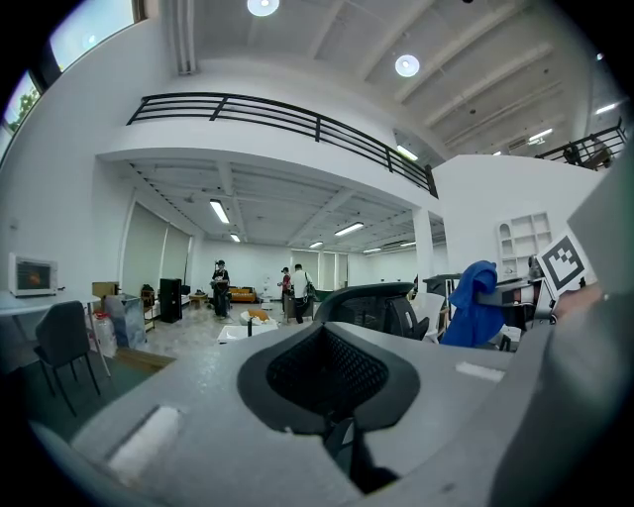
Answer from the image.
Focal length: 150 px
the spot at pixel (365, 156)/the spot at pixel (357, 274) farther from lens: The spot at pixel (357, 274).
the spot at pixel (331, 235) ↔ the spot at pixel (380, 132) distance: 3.3 metres.
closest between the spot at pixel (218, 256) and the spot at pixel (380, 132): The spot at pixel (380, 132).
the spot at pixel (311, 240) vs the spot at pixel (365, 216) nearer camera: The spot at pixel (365, 216).
